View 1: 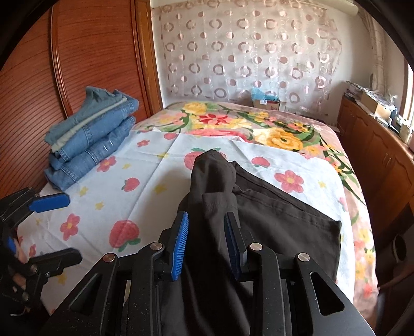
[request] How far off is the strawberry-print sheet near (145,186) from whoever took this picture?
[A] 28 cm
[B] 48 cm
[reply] [A] 28 cm
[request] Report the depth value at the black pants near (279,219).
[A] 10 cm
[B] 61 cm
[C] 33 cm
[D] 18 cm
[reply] [D] 18 cm
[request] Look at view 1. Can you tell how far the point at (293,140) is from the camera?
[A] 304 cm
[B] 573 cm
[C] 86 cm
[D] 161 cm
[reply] [C] 86 cm
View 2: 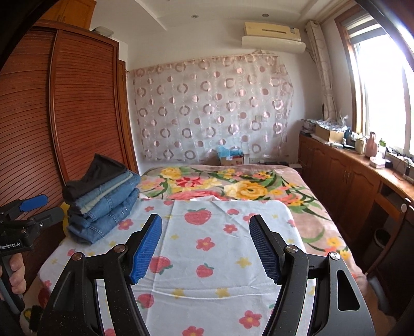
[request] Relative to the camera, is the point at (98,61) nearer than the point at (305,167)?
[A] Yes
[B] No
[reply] [A] Yes
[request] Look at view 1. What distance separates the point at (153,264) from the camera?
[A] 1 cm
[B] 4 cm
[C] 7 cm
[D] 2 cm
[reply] [C] 7 cm
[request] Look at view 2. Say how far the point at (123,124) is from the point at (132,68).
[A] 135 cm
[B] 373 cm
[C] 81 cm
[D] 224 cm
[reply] [A] 135 cm
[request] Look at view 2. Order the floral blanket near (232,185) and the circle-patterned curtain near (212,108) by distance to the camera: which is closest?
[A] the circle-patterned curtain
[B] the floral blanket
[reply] [B] the floral blanket
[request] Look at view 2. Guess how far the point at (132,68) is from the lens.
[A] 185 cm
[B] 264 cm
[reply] [A] 185 cm
